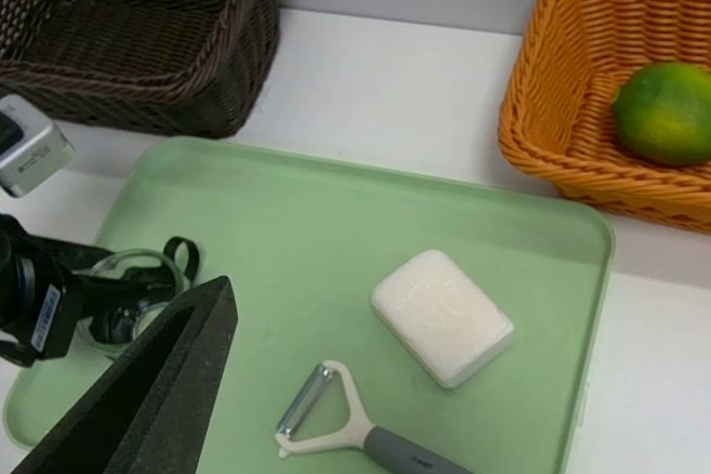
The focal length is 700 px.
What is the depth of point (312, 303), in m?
0.501
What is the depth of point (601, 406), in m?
0.446
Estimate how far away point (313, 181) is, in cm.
54.7
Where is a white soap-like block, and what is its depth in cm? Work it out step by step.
Position in the image: (436, 310)
Edges: (399, 268), (485, 364)
Size in the image = sqrt((485 - 399)**2 + (364 - 268)**2) = 129 px
Physical size ~ 8.8 cm
Depth = focal length * physical size / size in the image = 700 * 8.8 / 129 = 47.8 cm
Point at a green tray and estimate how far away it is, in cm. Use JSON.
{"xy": [306, 225], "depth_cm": 53.0}
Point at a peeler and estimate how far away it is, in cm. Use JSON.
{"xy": [426, 469], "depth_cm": 41.9}
